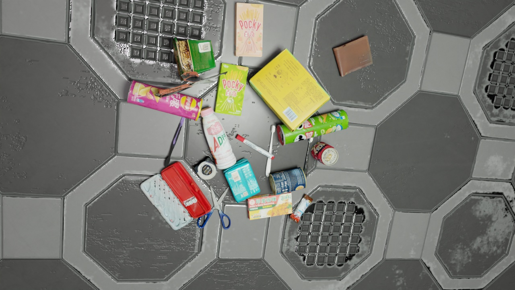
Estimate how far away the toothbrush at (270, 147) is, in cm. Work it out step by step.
Edges: (274, 125), (267, 176)
True size across the view ≈ 17.6 cm
Size in the image = sqrt((274 - 267)^2 + (176 - 125)^2) = 51 px
Focal length ≈ 370 px
Depth = focal length * true size / size in the image = 370 * 17.6 / 51 = 127.7 cm
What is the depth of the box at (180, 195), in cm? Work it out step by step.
Edges: (161, 170), (196, 218)
True size across the view ≈ 19.3 cm
Size in the image = sqrt((196 - 161)^2 + (218 - 170)^2) = 59 px
Depth = focal length * true size / size in the image = 370 * 19.3 / 59 = 121.0 cm
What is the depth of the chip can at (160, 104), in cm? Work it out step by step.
Edges: (129, 91), (200, 110)
True size across the view ≈ 22.3 cm
Size in the image = sqrt((200 - 129)^2 + (110 - 91)^2) = 73 px
Depth = focal length * true size / size in the image = 370 * 22.3 / 73 = 113.0 cm
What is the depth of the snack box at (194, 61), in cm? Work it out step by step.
Edges: (174, 57), (214, 57)
True size across the view ≈ 11.6 cm
Size in the image = 214 - 174 = 40 px
Depth = focal length * true size / size in the image = 370 * 11.6 / 40 = 107.3 cm
